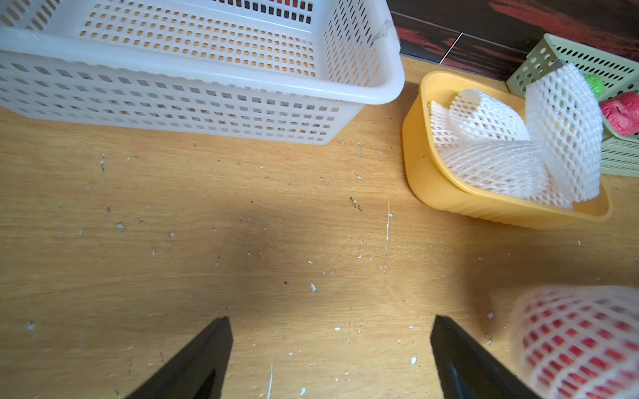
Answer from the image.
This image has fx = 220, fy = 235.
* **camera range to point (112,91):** 160 mm
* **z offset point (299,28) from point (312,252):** 111 mm
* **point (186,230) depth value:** 193 mm
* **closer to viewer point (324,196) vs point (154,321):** point (154,321)
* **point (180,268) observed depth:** 181 mm
